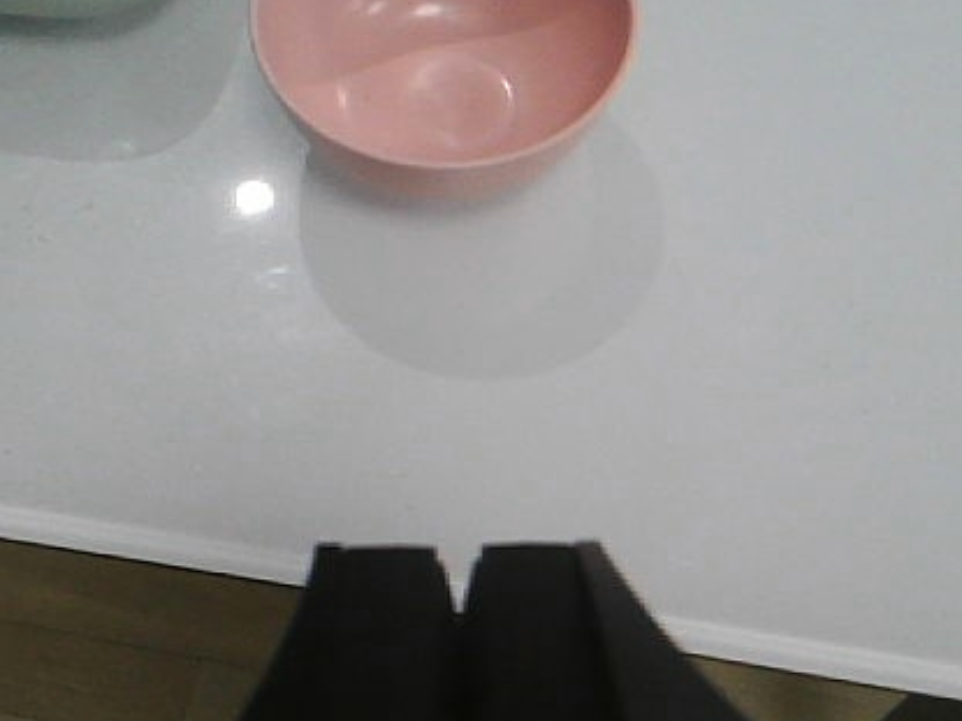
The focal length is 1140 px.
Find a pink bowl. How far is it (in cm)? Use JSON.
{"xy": [439, 12], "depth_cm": 45.1}
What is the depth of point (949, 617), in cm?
36.4
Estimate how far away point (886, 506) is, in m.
0.381
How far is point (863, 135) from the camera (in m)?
0.446
